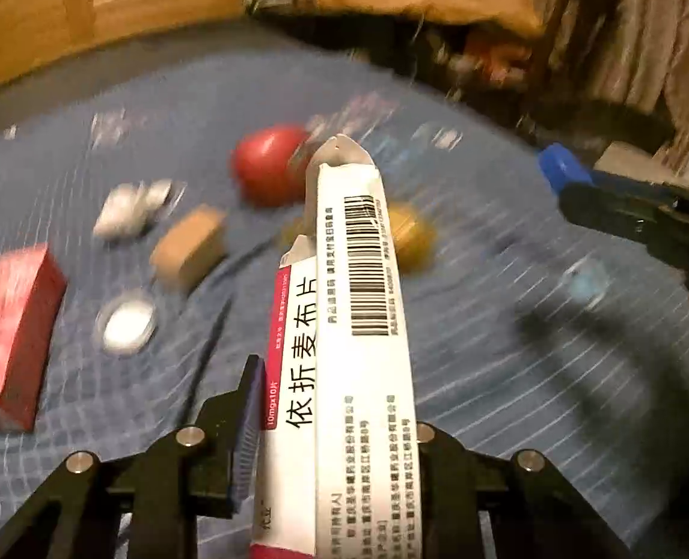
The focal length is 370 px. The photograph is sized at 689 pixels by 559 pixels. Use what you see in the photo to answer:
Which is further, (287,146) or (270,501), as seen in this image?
(287,146)

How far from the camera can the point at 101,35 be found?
1.07 meters

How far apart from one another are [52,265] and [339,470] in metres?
0.25

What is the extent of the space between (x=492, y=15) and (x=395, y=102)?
1.03 m

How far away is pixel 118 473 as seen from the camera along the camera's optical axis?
0.208 feet

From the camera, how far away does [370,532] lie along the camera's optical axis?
0.06 meters

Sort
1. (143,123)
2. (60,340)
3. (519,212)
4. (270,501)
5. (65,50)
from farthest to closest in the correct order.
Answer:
(65,50)
(143,123)
(519,212)
(60,340)
(270,501)

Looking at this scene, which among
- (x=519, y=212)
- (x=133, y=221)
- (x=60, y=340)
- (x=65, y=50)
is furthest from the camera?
(x=65, y=50)

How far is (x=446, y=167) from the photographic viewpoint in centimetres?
35.9

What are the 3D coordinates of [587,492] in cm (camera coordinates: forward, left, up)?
(14.5, -13.7, -11.5)

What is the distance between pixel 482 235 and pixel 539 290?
0.07 m

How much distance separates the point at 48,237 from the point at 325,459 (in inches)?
14.03

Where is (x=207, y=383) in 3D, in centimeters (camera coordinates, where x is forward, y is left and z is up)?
(18.8, 7.4, -5.8)

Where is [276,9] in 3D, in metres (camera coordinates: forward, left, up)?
(1.054, 0.216, 0.971)

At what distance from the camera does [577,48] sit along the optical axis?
982 mm

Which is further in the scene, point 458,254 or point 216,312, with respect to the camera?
point 458,254

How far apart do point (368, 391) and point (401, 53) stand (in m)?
1.49

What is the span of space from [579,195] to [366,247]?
0.09m

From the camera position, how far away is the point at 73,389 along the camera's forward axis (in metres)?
0.17

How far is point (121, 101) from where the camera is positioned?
0.54 metres

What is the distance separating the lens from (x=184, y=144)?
15.68 inches

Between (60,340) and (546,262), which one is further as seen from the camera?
(546,262)

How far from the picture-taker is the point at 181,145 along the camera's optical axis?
0.40 m
